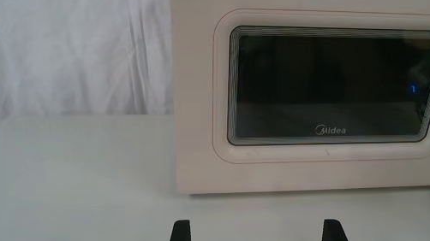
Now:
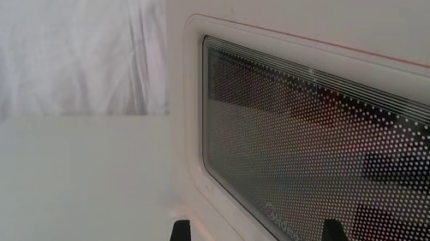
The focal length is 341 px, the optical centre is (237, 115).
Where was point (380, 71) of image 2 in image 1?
moved
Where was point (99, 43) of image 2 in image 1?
[100, 42]
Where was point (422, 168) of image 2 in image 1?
moved
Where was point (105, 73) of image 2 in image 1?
[106, 71]
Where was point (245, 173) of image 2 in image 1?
moved
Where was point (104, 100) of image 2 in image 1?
[104, 99]
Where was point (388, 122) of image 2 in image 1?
moved
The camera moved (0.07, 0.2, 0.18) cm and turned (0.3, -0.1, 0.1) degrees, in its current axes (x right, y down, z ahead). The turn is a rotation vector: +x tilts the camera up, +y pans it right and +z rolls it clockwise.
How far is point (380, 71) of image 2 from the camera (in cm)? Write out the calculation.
In image 1: it moved, so can't triangulate
Depth ≈ 14.7 cm
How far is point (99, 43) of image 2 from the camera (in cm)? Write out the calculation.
In image 1: (100, 42)
Lens distortion: small
Without the rotation = (100, 42) rotated by (-0.3, 0.1, -0.1) degrees = (101, 44)
Disparity in x = 101 - 99 = 2 px, too small to triangulate
Depth ≈ 63.8 cm
